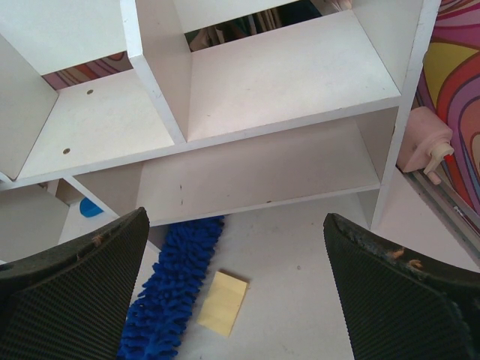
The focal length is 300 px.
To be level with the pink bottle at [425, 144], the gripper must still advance 0.23 m.
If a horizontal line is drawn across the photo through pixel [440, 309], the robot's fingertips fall above it.
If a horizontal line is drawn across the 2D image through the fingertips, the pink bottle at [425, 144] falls above it.
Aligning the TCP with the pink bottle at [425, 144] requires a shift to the right.
